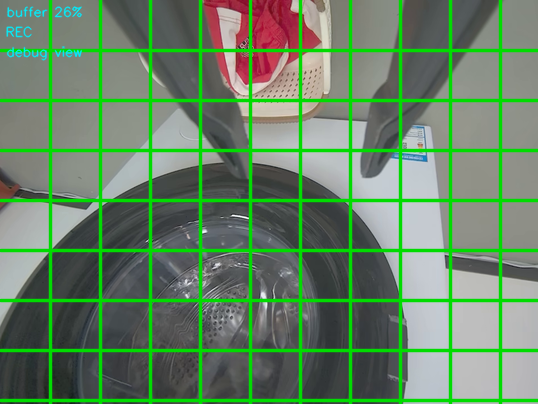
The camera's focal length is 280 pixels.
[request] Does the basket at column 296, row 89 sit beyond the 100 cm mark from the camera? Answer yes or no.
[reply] no
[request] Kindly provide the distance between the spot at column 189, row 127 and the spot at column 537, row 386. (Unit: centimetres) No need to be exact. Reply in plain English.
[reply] Straight-line distance, the spot at column 189, row 127 to the spot at column 537, row 386: 118 cm.
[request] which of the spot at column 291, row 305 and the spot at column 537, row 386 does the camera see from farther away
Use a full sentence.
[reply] Between the spot at column 291, row 305 and the spot at column 537, row 386, the greater distance from the camera belongs to the spot at column 537, row 386.
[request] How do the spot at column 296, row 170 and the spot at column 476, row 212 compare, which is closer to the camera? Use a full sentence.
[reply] Weighing the spot at column 296, row 170 against the spot at column 476, row 212 for camera distance, the nearer is the spot at column 296, row 170.
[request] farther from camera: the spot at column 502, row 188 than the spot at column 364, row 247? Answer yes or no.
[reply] yes
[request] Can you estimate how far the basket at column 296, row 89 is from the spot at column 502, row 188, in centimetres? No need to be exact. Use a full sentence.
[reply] The basket at column 296, row 89 lies at a distance from the spot at column 502, row 188 of about 58 cm.
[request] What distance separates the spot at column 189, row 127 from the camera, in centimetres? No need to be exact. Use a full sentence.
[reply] The estimated depth of the spot at column 189, row 127 from the camera is 64 cm.
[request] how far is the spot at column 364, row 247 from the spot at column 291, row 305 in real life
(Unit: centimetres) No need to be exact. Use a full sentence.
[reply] The distance separating the spot at column 291, row 305 and the spot at column 364, row 247 is roughly 13 cm.
